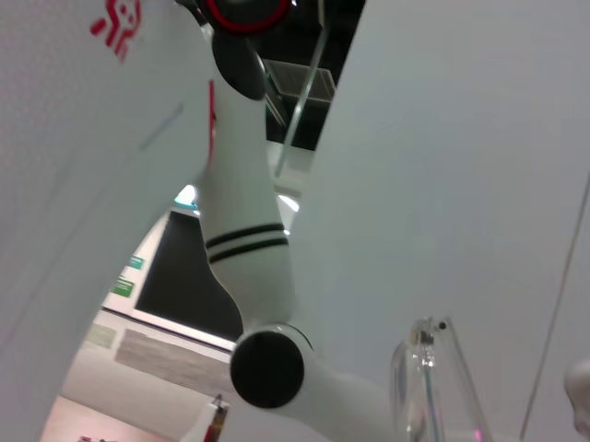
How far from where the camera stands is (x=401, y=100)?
0.803 meters

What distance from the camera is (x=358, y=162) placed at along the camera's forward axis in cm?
78.9

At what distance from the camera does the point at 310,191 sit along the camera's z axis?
0.788m

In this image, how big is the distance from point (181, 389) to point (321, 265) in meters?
3.087

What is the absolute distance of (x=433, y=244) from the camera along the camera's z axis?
73.9cm

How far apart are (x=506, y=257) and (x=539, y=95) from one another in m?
0.231

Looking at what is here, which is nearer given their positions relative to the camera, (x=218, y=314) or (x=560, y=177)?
(x=560, y=177)

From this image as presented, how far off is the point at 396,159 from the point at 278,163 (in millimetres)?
2360

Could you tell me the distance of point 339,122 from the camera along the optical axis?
810 millimetres

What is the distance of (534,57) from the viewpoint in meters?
0.781

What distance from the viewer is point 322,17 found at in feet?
8.951

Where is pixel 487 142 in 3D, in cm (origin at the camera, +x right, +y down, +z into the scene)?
(25.2, -10.9, 76.2)

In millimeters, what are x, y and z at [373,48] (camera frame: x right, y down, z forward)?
(108, -260, 835)

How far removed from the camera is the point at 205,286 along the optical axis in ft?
14.486

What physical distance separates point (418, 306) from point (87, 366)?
329.0 centimetres

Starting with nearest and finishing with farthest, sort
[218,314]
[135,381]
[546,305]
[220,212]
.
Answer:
[220,212] → [546,305] → [135,381] → [218,314]

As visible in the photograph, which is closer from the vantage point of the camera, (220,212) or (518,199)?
(220,212)
